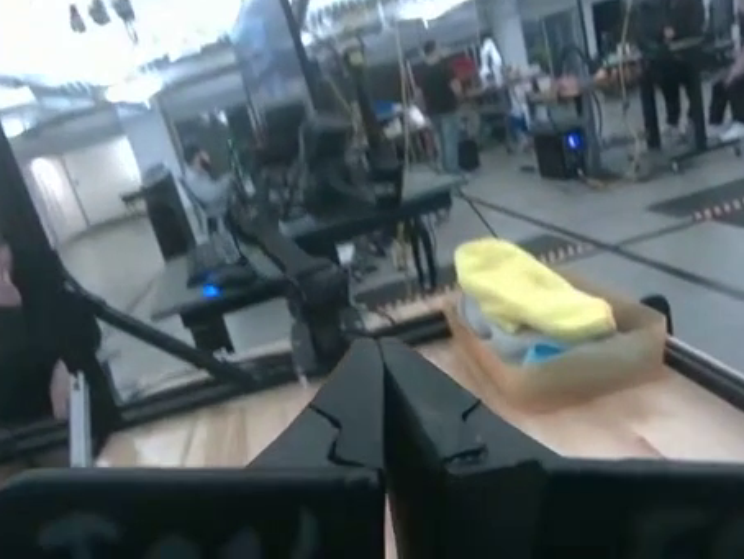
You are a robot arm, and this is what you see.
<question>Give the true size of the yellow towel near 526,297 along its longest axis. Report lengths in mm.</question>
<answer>About 180 mm.</answer>
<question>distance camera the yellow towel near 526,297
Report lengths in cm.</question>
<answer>About 61.7 cm.</answer>
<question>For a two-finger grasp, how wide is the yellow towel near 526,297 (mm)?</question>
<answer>About 91 mm.</answer>
